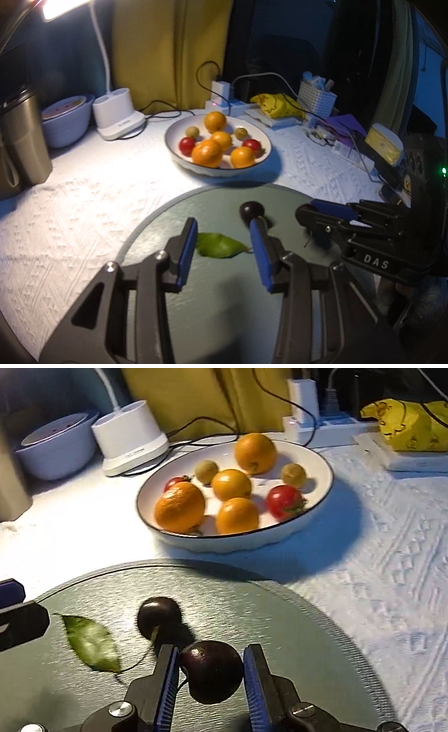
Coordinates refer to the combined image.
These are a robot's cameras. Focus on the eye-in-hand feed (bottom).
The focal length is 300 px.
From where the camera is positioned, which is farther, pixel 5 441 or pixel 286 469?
pixel 5 441

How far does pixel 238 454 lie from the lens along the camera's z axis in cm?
29.5

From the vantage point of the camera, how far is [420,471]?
0.895 feet

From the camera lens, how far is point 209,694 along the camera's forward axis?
108mm

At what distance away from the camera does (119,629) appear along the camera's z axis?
0.187 meters

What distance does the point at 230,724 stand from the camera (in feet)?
0.421

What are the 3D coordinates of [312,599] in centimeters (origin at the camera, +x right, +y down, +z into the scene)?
(5.6, 3.1, 18.3)

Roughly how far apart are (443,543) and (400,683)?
0.425ft

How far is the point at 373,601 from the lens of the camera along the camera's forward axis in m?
0.171

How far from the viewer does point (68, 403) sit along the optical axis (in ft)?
1.511

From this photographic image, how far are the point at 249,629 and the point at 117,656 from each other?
0.273ft

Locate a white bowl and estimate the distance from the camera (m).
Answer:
[265, 534], 0.200 m

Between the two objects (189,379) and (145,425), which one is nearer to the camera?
(189,379)

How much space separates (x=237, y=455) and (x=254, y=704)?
255 mm

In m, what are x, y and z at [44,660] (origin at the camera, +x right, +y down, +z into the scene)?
(-0.126, 0.077, 0.174)

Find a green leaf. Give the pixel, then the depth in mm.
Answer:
(91, 642), 179 mm

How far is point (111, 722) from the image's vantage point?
0.215ft

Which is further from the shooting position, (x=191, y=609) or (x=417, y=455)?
(x=417, y=455)
